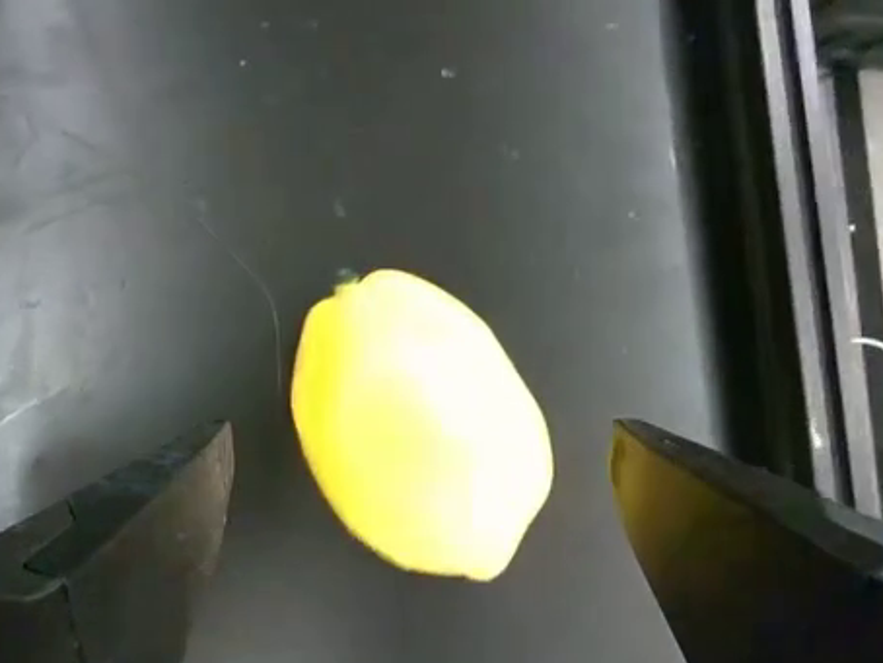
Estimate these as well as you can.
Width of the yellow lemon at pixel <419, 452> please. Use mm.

50 millimeters

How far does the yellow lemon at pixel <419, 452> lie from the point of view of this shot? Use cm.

12.6 centimeters

